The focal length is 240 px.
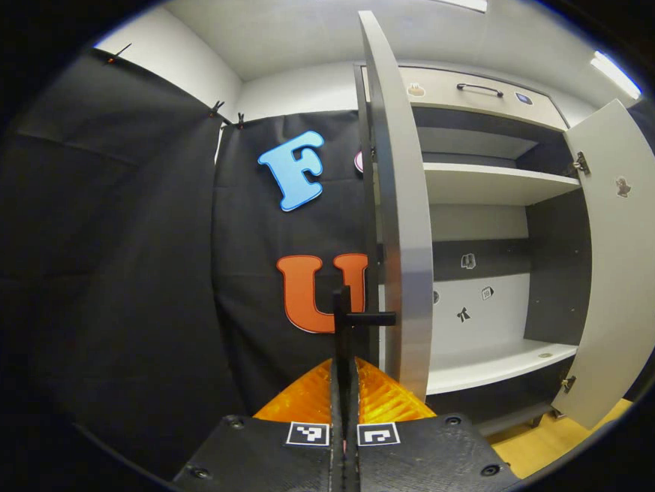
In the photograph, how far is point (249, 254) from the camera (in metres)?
0.826

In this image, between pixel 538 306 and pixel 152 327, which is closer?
pixel 538 306

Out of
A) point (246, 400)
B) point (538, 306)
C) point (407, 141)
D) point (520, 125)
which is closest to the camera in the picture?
point (407, 141)

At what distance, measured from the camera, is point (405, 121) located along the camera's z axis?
0.118 meters

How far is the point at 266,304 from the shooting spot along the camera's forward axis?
80.9cm

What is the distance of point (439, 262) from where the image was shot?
53.4 cm

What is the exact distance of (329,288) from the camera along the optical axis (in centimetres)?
80.3

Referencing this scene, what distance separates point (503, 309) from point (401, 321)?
1.932ft

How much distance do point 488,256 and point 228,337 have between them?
918 mm

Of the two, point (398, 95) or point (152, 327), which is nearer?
point (398, 95)

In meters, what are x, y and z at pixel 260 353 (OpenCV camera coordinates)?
(-0.259, 0.451, 0.795)

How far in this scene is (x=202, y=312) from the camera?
2.441 ft

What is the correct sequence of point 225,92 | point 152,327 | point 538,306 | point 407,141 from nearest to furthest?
point 407,141 < point 538,306 < point 152,327 < point 225,92

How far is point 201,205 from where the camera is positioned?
785 millimetres

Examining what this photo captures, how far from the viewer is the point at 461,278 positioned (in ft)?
1.711

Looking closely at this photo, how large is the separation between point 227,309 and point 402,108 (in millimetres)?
882

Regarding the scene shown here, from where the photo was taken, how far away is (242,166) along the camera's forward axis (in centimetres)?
86.3

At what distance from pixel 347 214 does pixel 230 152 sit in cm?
56.7

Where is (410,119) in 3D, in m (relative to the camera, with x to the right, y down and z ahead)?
(0.047, -0.086, 0.118)

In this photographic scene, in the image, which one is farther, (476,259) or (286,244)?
(286,244)

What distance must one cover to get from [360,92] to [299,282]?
66.7 centimetres

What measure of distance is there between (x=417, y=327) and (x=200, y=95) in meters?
1.701

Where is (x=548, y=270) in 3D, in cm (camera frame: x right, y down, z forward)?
(53.7, 6.2, 39.7)
